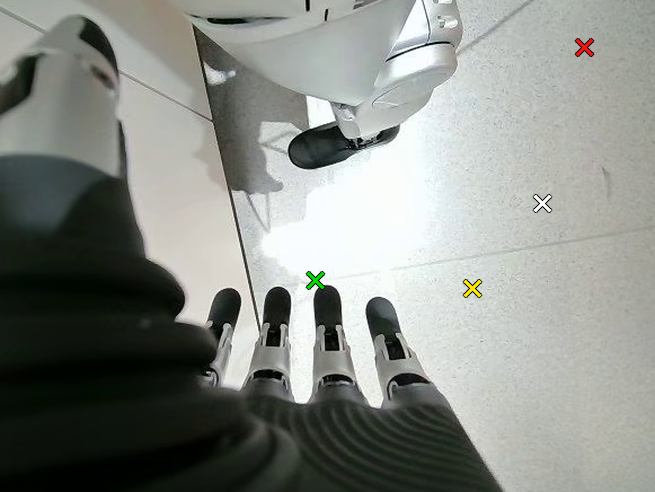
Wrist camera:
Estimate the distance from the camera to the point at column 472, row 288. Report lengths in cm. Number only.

62.2

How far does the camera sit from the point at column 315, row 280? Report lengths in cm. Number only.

60.8

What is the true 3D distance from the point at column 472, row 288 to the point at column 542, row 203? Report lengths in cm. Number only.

16.7

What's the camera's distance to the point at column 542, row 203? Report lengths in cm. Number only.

59.3

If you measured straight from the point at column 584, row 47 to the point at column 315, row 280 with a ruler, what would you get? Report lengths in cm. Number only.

52.2

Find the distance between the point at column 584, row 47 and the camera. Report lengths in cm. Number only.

54.5

